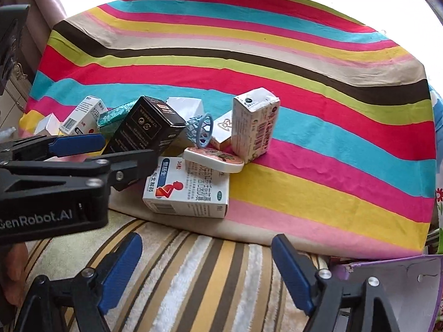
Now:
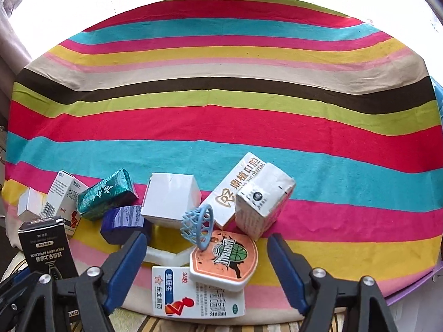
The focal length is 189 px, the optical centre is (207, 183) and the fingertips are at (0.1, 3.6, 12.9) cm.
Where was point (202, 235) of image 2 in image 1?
[201, 135]
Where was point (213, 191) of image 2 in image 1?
[217, 119]
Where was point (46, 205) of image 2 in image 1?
[68, 120]
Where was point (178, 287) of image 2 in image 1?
[171, 172]
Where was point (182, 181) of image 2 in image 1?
[191, 102]
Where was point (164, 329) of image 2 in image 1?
[149, 227]
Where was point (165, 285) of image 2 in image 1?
[160, 171]
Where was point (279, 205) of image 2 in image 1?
[265, 114]
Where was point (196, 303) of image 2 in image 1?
[185, 186]
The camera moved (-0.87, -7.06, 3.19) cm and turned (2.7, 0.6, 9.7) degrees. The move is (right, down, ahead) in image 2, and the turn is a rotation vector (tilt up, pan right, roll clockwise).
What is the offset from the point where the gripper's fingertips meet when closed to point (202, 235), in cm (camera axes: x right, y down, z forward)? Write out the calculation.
Match in image 1: (201, 135)
Lens distortion: small
With the camera's turn undone = (201, 135) rotated by (-2.7, -0.6, -9.7) degrees = (192, 146)
Parallax in y = 146 − 235 = -89 px
Pixels from centre = 146 − 183 = -37 px
Depth = (focal length × move down − pixels from centre × move ahead) ÷ parallax = (189 × (-7.06) − (-37) × 3.19) ÷ (-89) = (-1334.34 − (-118.03)) ÷ (-89) = -1216.31 ÷ (-89) = 13.7 cm
Right of the camera ≈ -0.4 cm
Down from the camera ≈ 3.9 cm
From the fingertips = (right, down, depth) − fingertips = (-0.4, 3.9, 13.7) − (0.1, 3.6, 12.9) = (-0.5, 0.3, 0.8) cm
Would the fingertips close on that exact spot? maybe
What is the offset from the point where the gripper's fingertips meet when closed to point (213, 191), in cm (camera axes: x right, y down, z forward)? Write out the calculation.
Match in image 1: (217, 119)
Lens distortion: small
With the camera's turn undone = (217, 119) rotated by (-2.7, -0.6, -9.7) degrees = (205, 128)
Parallax in y = 128 − 191 = -63 px
Pixels from centre = 128 − 183 = -55 px
Depth = (focal length × move down − pixels from centre × move ahead) ÷ parallax = (189 × (-7.06) − (-55) × 3.19) ÷ (-63) = (-1334.34 − (-175.45)) ÷ (-63) = -1158.89 ÷ (-63) = 18.4 cm
Right of the camera = (x − centre x) × depth ÷ focal length = (213 − 207) × 18.4 ÷ 189 = 0.6 cm
Down from the camera = (y − centre y) × depth ÷ focal length = (191 − 183) × 18.4 ÷ 189 = 0.8 cm
From the fingertips = (right, down, depth) − fingertips = (0.6, 0.8, 18.4) − (0.1, 3.6, 12.9) = (0.5, -2.8, 5.5) cm
Would the fingertips close on that exact spot? no
